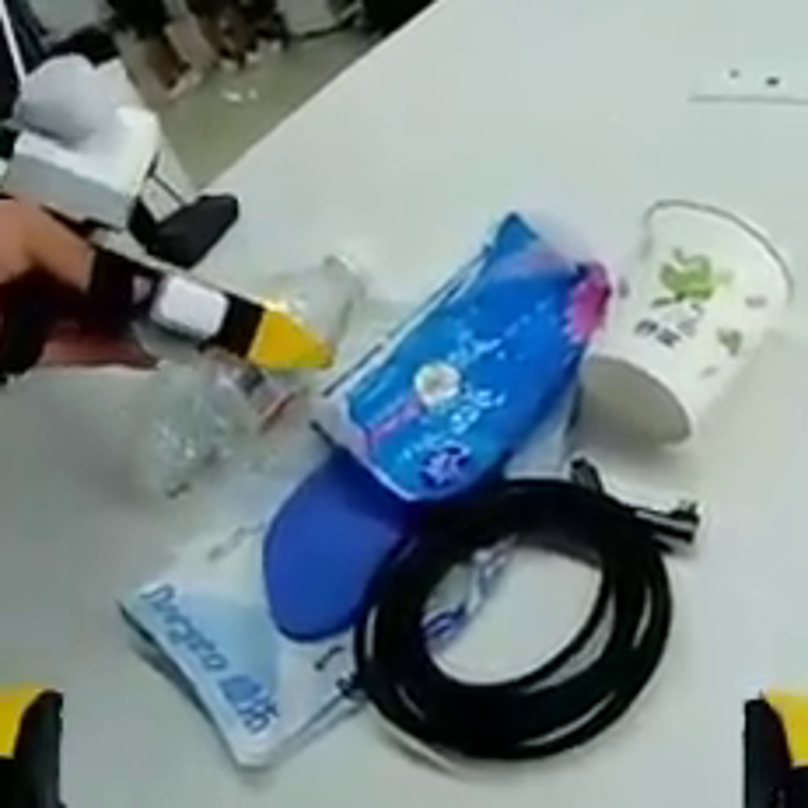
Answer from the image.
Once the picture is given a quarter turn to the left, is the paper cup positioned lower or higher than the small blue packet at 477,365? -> Higher
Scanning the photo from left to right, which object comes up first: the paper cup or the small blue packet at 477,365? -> The small blue packet
